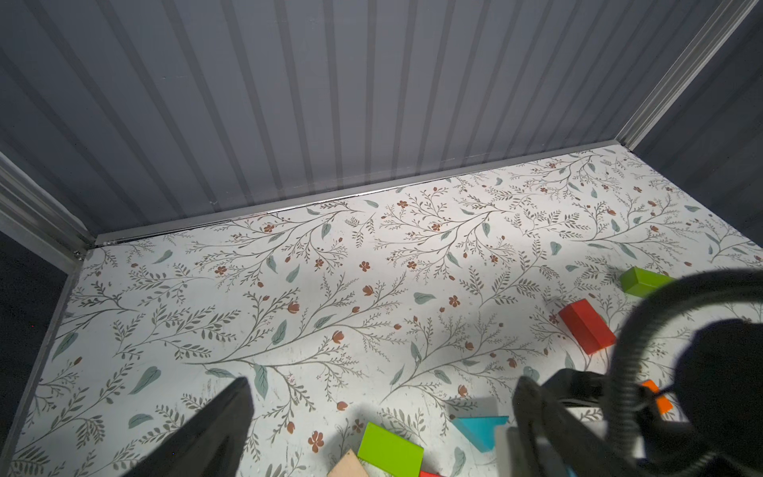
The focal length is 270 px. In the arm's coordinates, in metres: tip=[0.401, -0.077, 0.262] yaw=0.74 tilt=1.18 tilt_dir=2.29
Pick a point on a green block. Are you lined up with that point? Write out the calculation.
Green block: pixel (385, 451)
Going straight down, the gripper lands at: (369, 448)
Offset right in the picture ≈ 0.016 m
Offset up in the picture ≈ -0.001 m
Picture right, in the arm's axes = (cos(yaw), sin(yaw)) = (cos(0.74), sin(0.74)) = (0.738, 0.674)
Picture up, in the arm's axes = (-sin(yaw), cos(yaw)) = (-0.674, 0.738)
Move = offset right × picture right + offset up × picture up = 0.016 × (0.738, 0.674) + (-0.001) × (-0.674, 0.738) = (0.012, 0.010) m
Goal = tip + move = (0.401, -0.077) + (0.012, 0.010) = (0.413, -0.067) m
Distance to move = √(0.012² + 0.010²) = 0.016 m
Lined up (within 0.02 m)? 0.016 < 0.02, so yes
